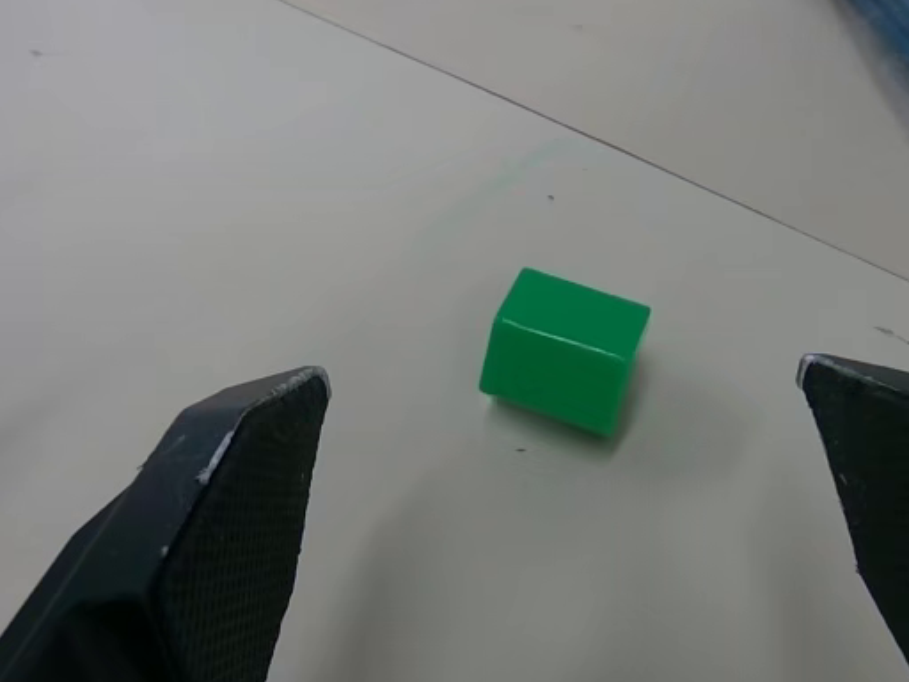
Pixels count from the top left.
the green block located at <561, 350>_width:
2.8 cm
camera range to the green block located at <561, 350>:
13.6 cm
